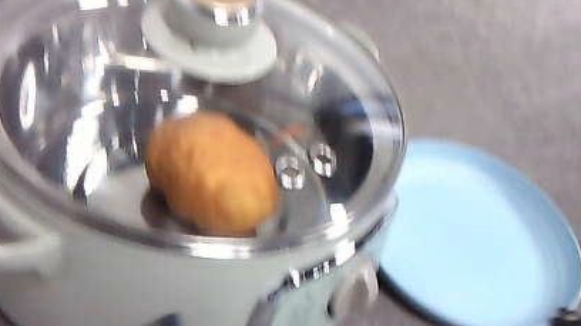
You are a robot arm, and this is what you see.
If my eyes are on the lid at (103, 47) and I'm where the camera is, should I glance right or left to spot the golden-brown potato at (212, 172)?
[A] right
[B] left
A

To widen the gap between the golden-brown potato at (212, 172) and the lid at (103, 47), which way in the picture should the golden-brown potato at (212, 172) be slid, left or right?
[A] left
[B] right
B

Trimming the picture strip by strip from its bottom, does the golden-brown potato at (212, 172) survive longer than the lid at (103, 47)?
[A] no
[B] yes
A

